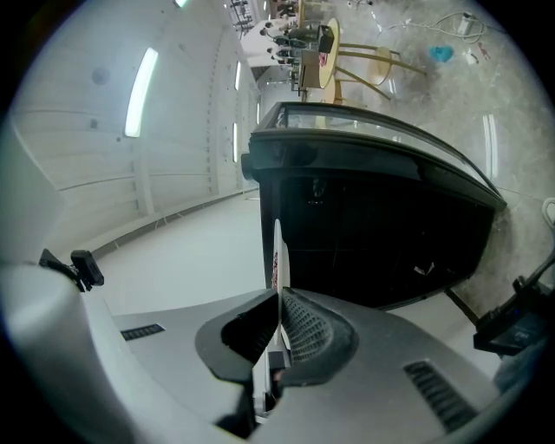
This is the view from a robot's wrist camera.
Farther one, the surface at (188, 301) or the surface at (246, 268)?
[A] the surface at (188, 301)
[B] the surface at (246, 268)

B

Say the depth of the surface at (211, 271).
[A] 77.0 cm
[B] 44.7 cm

A

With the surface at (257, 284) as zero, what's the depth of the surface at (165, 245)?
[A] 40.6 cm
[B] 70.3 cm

A

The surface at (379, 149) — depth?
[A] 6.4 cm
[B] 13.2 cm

B

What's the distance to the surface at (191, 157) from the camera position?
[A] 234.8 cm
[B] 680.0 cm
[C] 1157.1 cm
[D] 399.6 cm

A

